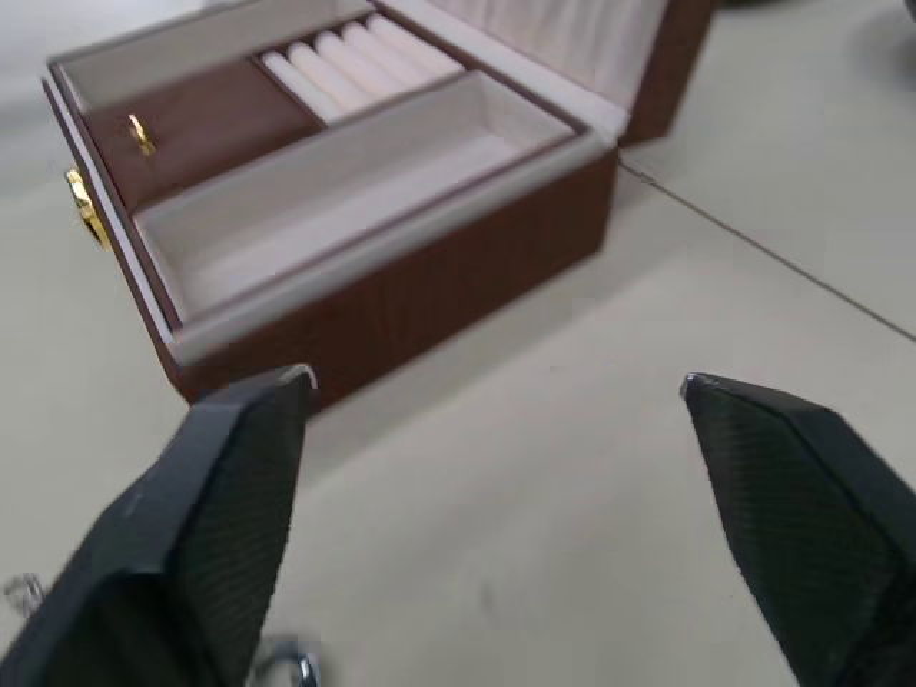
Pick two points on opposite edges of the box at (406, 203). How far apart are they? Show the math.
Actual span ≈ 20.4 cm
Edges: (78, 203), (610, 203)
Span in the image = 610 - 78 = 532 px
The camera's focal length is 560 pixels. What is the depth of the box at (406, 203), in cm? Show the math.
Depth = focal length · actual span / span in the image = 560 · 20.4 / 532 = 21.5 cm
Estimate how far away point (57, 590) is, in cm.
5.4
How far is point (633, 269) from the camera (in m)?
0.232
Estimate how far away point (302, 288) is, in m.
0.159
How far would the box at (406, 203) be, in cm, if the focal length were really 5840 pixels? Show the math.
Depth = focal length · actual span / span in the image = 5840 · 20.4 / 532 = 223.9 cm
